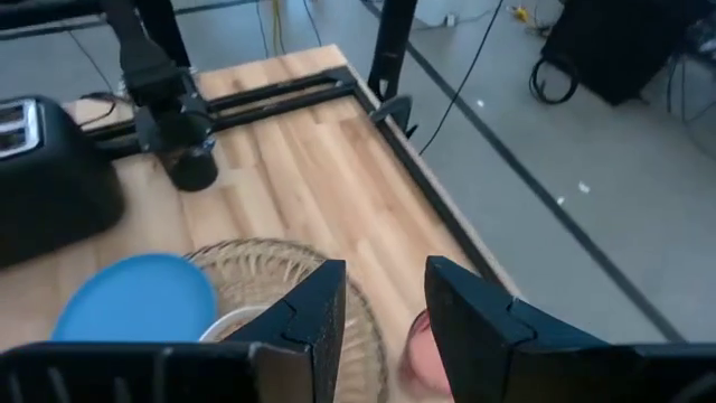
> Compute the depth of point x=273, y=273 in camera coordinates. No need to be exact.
0.55m
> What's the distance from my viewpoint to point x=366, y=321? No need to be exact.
0.52m
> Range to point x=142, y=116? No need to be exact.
0.65m
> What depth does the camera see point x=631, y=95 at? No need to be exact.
2.23m
